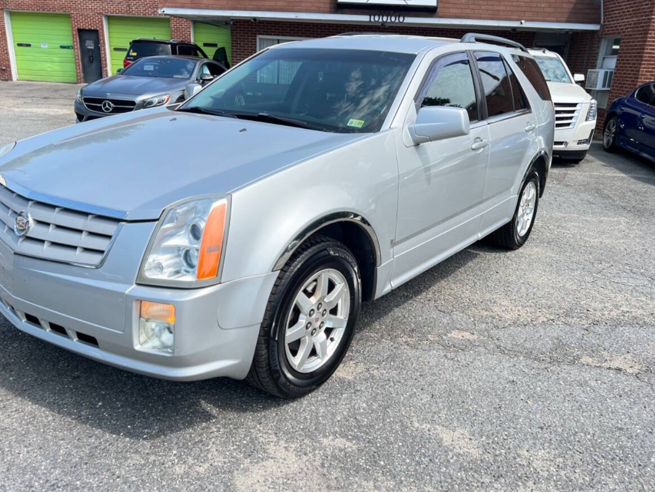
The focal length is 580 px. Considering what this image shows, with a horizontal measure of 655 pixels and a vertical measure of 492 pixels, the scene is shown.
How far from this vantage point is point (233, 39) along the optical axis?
17073 mm

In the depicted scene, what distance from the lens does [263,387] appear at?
9.34ft

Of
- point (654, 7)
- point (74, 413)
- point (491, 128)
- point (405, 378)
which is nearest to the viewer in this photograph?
point (74, 413)

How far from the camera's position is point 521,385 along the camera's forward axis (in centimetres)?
332

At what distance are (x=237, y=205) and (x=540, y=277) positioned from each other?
3.38m

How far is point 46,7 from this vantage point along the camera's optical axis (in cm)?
2326

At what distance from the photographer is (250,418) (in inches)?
113

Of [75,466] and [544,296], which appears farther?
[544,296]

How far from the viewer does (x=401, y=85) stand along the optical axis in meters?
3.62

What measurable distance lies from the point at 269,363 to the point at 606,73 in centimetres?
1476

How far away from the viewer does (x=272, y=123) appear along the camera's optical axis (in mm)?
3552

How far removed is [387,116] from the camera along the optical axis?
11.3 feet

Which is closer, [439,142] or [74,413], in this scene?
[74,413]

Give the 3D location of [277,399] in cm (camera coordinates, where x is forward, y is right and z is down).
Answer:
(303, -26, 79)

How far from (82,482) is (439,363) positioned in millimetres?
2030

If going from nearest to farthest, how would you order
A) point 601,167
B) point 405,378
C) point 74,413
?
point 74,413 < point 405,378 < point 601,167

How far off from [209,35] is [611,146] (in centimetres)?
1579

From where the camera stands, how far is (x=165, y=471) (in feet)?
8.14

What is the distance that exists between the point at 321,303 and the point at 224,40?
21112 millimetres

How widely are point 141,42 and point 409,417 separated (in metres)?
17.2

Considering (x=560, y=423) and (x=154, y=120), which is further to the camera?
(x=154, y=120)

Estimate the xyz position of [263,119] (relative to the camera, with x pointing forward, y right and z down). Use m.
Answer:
(3.63, -0.40, -0.79)

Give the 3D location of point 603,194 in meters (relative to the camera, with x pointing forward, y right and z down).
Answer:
(8.45, 3.96, -0.75)
